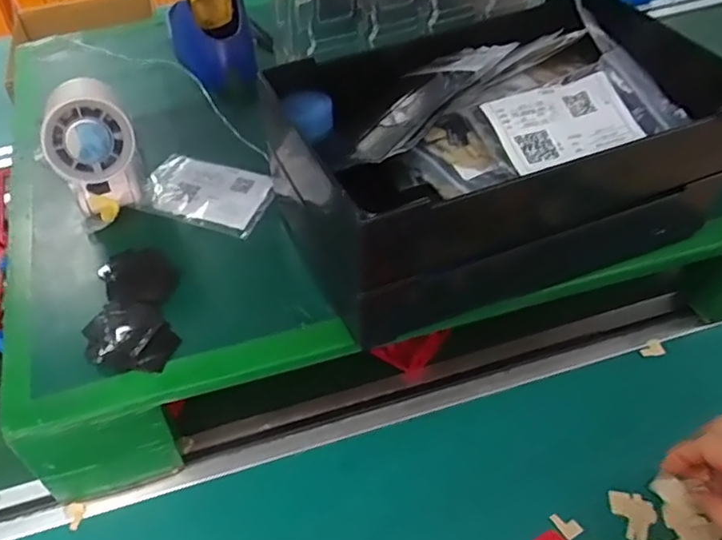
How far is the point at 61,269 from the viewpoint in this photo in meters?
0.450

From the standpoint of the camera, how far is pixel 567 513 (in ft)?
1.439

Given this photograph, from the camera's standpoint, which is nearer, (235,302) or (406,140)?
(406,140)

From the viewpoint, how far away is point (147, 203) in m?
0.494

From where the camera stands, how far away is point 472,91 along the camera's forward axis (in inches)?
16.73

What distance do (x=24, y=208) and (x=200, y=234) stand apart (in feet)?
0.485

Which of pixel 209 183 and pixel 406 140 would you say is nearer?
pixel 406 140

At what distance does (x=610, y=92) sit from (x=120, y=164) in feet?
1.057

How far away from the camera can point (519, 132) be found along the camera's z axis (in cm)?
38.3

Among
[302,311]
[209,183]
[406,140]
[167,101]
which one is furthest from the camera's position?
[167,101]

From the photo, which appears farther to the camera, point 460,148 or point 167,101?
point 167,101

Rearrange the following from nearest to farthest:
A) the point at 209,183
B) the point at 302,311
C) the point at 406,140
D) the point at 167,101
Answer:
the point at 406,140 < the point at 302,311 < the point at 209,183 < the point at 167,101

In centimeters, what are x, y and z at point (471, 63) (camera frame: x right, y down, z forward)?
(6.8, -13.0, 42.0)

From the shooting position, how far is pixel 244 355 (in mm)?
402

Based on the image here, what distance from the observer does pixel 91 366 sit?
1.260 feet

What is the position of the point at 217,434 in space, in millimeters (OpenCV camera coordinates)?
(-109, 123, 470)

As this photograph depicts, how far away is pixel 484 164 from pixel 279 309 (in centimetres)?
15.9

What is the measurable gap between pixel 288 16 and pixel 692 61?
255 mm

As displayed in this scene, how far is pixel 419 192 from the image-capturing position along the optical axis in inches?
14.91

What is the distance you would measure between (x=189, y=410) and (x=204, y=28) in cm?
36.7

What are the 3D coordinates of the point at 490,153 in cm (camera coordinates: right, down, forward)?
(7.2, -6.6, 37.6)

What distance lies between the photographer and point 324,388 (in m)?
0.506

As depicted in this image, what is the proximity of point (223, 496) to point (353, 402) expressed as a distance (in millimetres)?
121
